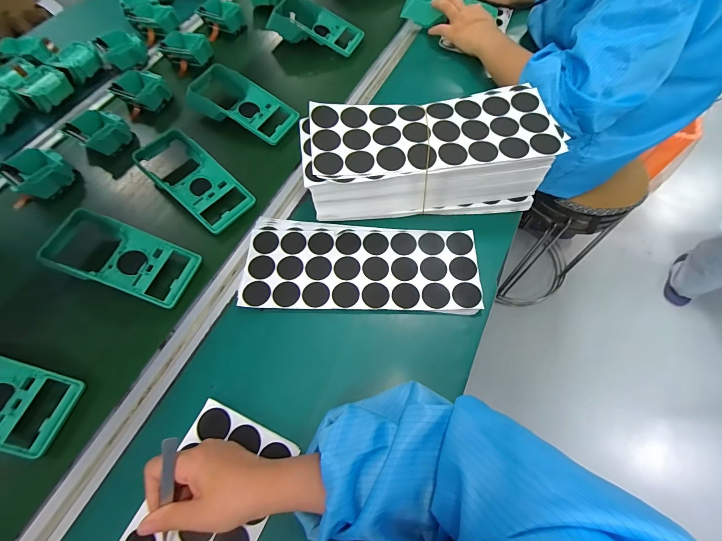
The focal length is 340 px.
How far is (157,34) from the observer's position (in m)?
0.705

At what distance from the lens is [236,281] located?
1.441 feet

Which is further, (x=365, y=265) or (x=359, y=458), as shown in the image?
(x=365, y=265)

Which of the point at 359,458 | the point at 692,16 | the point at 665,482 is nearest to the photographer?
the point at 359,458

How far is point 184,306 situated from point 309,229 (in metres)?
0.190

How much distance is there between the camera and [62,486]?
0.336 meters

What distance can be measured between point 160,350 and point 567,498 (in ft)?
1.368

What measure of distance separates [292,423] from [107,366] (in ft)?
0.758

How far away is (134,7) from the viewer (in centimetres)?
71.5

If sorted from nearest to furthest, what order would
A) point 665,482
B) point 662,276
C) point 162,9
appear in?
1. point 162,9
2. point 665,482
3. point 662,276

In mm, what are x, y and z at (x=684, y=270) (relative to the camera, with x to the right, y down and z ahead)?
(1136, -1, 1185)

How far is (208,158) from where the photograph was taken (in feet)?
1.671

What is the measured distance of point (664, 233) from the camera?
1.318 m

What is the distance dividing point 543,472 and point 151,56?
0.890m

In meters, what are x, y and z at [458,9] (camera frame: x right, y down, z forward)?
(0.179, -0.479, 0.618)

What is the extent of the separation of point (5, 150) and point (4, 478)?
51.6 centimetres

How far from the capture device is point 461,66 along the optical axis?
2.082 feet

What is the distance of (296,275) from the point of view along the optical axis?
44.0cm

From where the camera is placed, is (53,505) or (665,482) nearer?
(53,505)

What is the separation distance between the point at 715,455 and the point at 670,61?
1175 mm

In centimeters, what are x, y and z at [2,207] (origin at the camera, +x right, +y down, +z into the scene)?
(-53.8, -9.5, 50.7)

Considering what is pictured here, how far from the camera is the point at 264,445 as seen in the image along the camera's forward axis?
34.6cm
